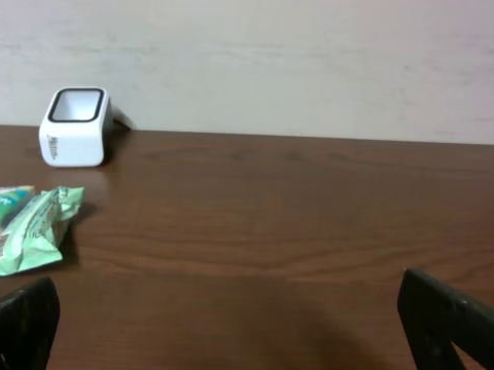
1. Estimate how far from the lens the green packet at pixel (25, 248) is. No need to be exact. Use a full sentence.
The z-distance from the camera to the green packet at pixel (25, 248) is 30 cm.
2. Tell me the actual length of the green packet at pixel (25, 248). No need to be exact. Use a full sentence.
The real-world length of the green packet at pixel (25, 248) comes to approximately 10 cm.
